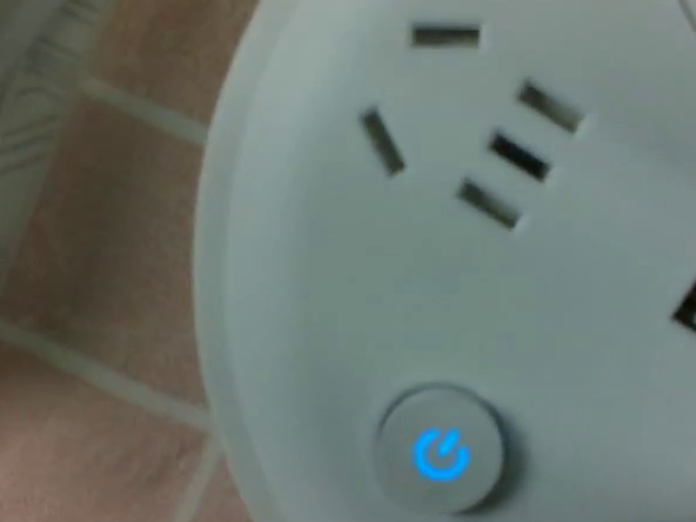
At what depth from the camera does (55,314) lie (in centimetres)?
16.3

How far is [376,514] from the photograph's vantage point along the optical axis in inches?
5.07

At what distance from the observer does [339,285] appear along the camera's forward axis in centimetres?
12.7

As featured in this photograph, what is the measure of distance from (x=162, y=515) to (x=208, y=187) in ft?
0.20

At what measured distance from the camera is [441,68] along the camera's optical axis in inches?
4.81

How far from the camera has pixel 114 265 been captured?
0.529ft

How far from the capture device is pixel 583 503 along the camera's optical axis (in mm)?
124

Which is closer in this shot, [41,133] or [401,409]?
[401,409]

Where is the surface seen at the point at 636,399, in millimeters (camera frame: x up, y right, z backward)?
(-16, 34, -122)

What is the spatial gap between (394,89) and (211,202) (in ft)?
0.09

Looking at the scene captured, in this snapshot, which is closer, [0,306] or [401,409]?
[401,409]

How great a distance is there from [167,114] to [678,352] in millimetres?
80

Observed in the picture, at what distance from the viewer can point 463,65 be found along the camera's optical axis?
122 millimetres

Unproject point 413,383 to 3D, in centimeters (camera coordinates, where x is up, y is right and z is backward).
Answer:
(-1.5, 0.8, -12.6)

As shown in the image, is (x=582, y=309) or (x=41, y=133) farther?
(x=41, y=133)

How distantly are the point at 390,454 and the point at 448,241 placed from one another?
0.087ft

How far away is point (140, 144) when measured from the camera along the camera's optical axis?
159 mm

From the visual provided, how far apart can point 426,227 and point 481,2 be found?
0.03 meters

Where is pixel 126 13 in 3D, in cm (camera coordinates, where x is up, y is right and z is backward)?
(3.5, -3.1, -15.8)

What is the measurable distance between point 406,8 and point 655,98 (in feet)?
0.10

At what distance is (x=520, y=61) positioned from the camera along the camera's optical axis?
12.0cm
